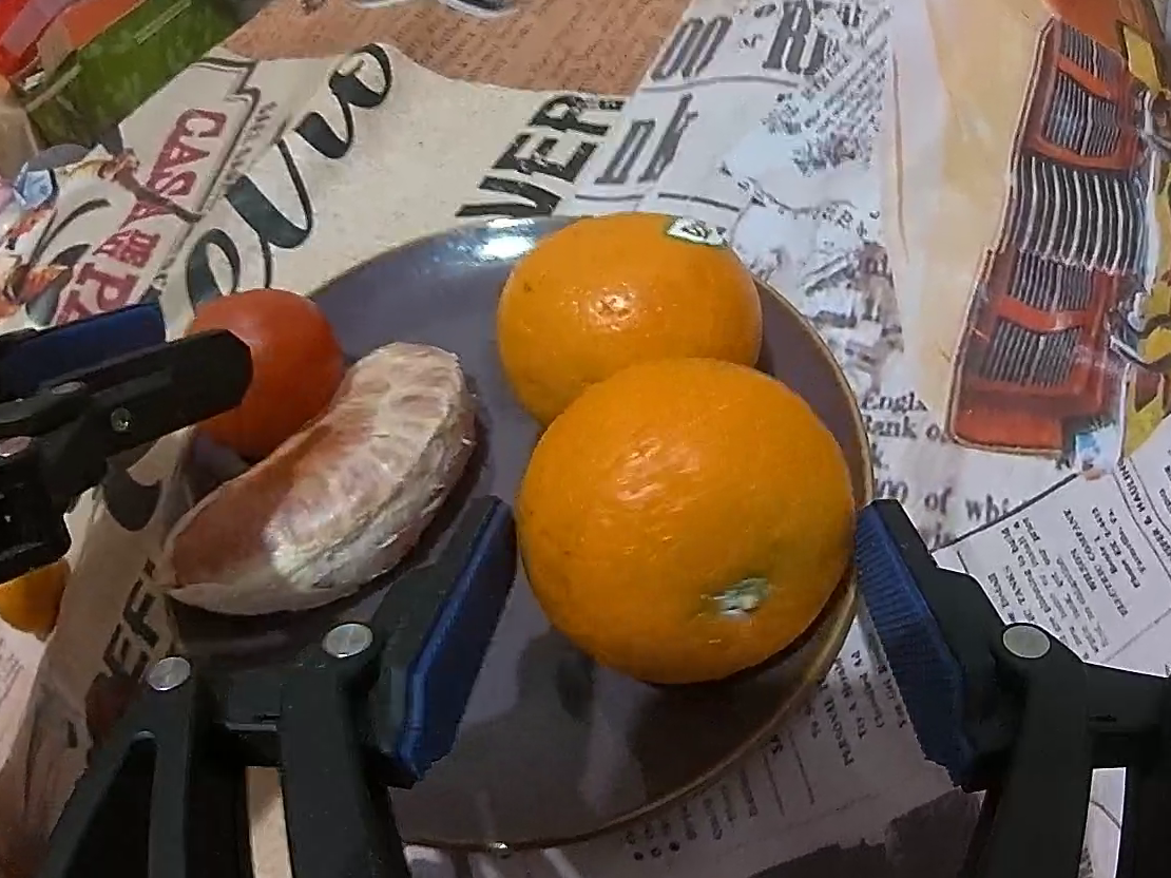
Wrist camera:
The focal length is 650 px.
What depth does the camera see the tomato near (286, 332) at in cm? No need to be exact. approximately 15 cm
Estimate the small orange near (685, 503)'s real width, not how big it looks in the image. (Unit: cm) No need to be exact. approximately 6 cm
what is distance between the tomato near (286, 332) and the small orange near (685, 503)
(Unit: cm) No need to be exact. approximately 12 cm
